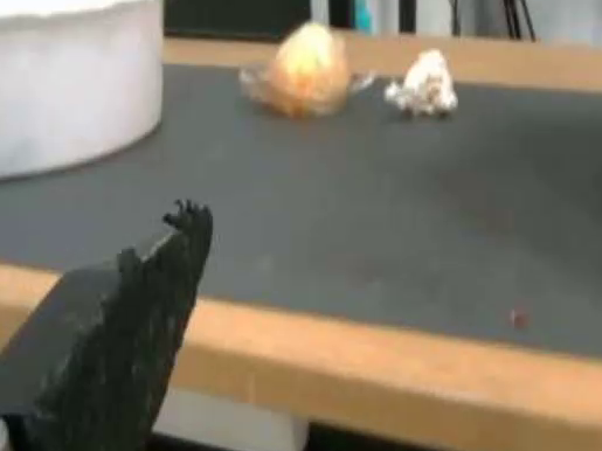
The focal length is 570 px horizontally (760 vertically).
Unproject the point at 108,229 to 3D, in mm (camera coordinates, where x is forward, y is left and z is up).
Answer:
(379, 116, -2)

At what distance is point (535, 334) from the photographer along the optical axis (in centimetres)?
25.5

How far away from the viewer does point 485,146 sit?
1.467 ft

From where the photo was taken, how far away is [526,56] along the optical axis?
70.8 cm

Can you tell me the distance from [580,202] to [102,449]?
34.0 cm

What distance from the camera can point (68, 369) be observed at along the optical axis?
3.35 inches

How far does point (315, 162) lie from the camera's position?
44.2 cm

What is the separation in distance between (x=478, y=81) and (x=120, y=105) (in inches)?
14.91

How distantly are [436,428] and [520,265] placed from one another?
0.104m

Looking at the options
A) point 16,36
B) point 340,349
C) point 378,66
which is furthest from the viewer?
point 378,66

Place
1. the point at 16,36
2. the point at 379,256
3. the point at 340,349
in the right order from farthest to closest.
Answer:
1. the point at 16,36
2. the point at 379,256
3. the point at 340,349

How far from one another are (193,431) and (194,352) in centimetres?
119.9

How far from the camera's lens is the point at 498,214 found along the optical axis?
0.352m

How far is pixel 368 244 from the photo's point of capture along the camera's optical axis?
336mm

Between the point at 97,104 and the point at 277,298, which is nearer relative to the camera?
the point at 277,298

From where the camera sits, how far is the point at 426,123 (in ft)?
1.635

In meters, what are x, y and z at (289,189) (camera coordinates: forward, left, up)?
(0.405, 0.006, 0.019)

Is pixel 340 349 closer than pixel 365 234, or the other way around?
pixel 340 349

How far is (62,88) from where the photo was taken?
0.431m

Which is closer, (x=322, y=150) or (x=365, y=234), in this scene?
(x=365, y=234)

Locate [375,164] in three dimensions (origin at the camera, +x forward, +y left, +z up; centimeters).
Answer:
(43.0, -5.8, 3.5)

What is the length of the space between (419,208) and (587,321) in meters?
0.133

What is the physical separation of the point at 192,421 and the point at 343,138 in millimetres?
1050
